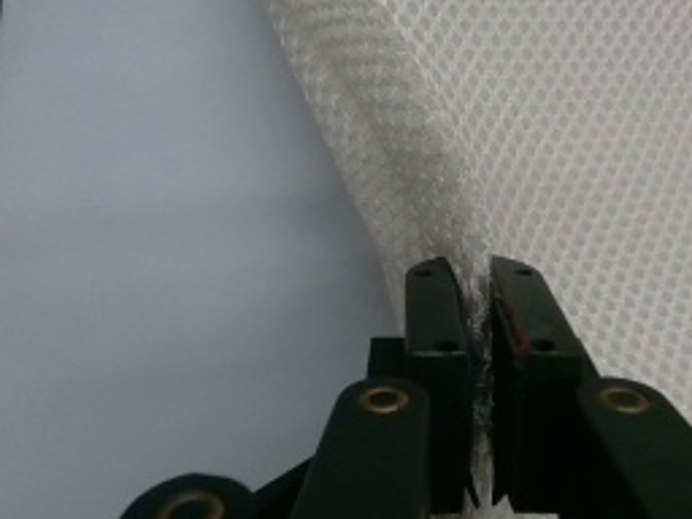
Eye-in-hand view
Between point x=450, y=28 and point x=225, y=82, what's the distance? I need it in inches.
2.4 in

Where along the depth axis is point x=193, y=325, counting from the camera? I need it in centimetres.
12.9 cm

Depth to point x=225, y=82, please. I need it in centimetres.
15.3 cm

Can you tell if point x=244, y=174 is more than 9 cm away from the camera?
Yes

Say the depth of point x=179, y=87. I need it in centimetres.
15.2 cm

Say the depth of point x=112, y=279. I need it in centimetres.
13.3 cm

